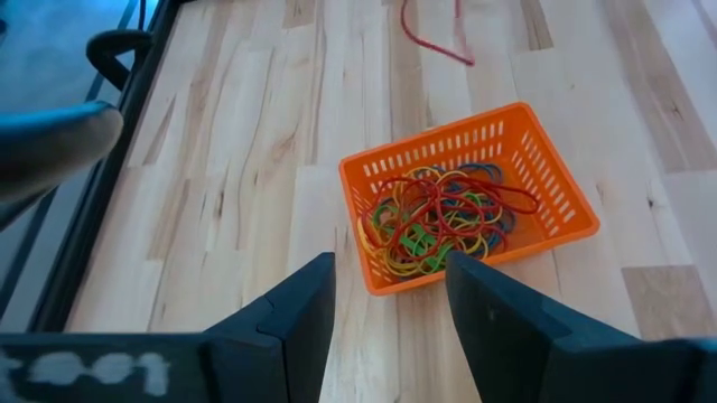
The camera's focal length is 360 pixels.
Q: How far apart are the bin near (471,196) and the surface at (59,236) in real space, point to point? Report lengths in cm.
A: 41.8
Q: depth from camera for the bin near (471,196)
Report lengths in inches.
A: 11.4
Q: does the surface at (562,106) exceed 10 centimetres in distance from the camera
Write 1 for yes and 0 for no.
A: 1
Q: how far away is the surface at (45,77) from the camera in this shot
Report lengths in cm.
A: 224.5
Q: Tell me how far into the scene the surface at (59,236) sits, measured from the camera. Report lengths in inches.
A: 14.9
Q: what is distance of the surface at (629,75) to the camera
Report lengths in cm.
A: 33.1
